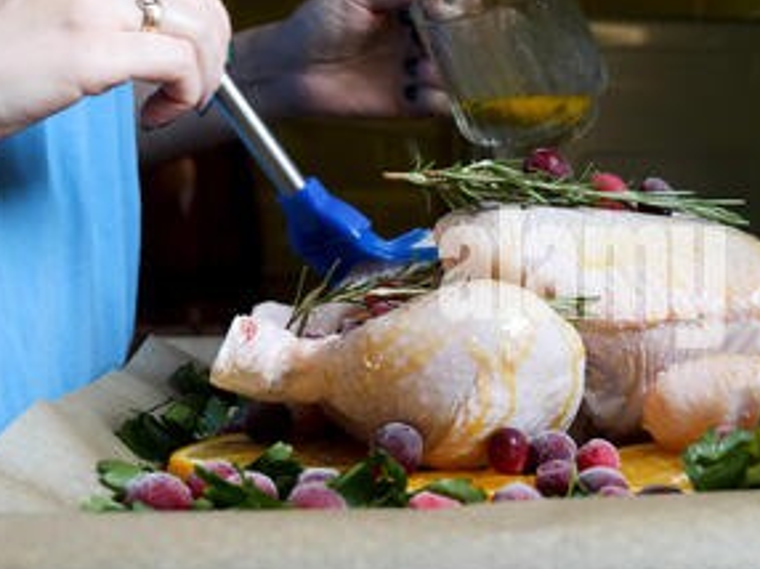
How far is the rosemary sprig near (551, 190) located from the raw chicken near (649, 293)?
A. 0.165 m
B. 0.084 m
Answer: B
Estimate the actual length of the rosemary sprig near (551, 190).
A. 0.045 m
B. 0.071 m
C. 0.112 m
D. 0.176 m
Answer: D
distance camera the raw chicken near (649, 293)
A. 1.126 m
B. 0.788 m
Answer: B
